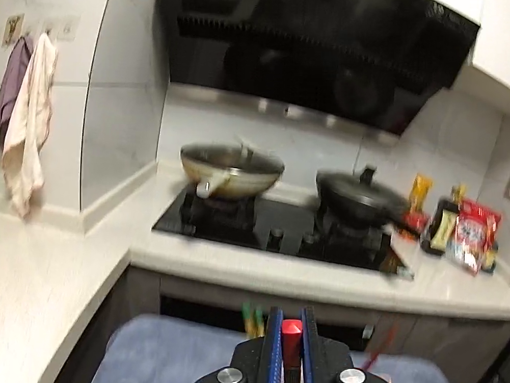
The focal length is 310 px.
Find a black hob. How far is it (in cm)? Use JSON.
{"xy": [270, 229], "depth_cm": 86.7}
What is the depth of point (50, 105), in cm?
51.3
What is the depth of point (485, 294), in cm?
91.2
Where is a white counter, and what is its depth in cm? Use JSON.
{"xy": [35, 269], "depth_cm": 48.2}
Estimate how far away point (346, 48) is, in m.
0.750
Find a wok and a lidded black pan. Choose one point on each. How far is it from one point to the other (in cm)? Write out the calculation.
Wok: at (235, 172), depth ≈ 80.8 cm
Lidded black pan: at (359, 198), depth ≈ 86.8 cm
Offset across the image ≈ 34.6 cm
Depth offset = 86.8 − 80.8 = 6.0 cm
Straight-line distance = √(offset across the image² + depth offset²) = √(34.6² + 6.0²) = 35.1 cm
